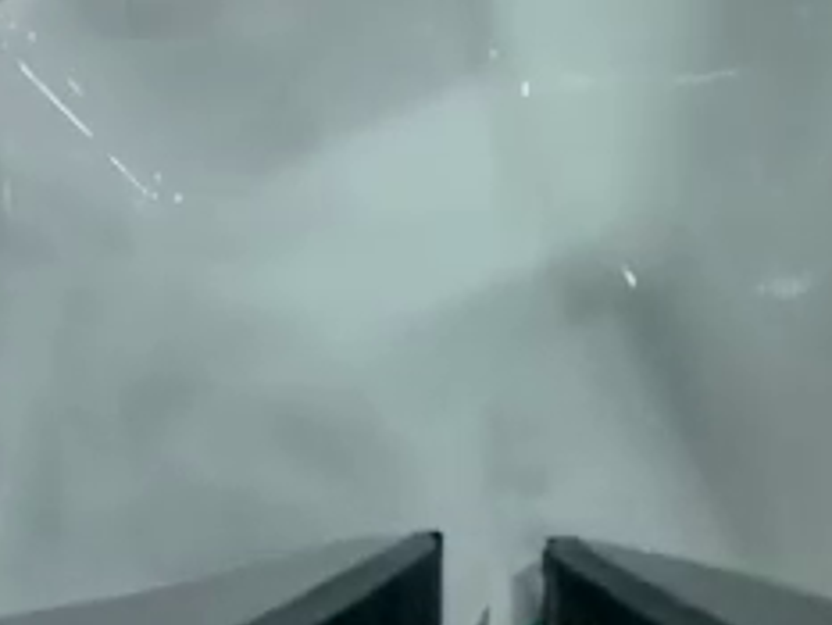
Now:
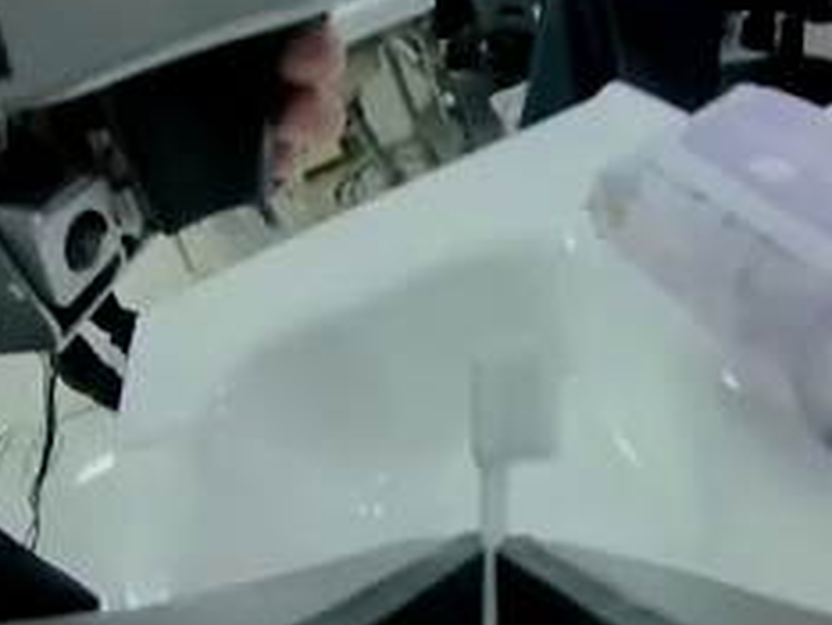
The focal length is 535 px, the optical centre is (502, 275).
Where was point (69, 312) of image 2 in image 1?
moved
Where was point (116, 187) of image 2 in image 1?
moved
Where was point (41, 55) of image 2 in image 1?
moved
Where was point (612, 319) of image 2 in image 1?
out of view
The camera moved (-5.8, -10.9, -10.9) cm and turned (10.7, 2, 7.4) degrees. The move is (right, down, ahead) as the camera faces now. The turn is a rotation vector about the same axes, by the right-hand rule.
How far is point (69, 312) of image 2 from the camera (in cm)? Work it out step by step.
In image 1: it moved, so can't triangulate
Depth ≈ 12.8 cm
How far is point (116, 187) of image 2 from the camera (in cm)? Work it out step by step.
In image 1: it moved, so can't triangulate
Depth ≈ 13.6 cm
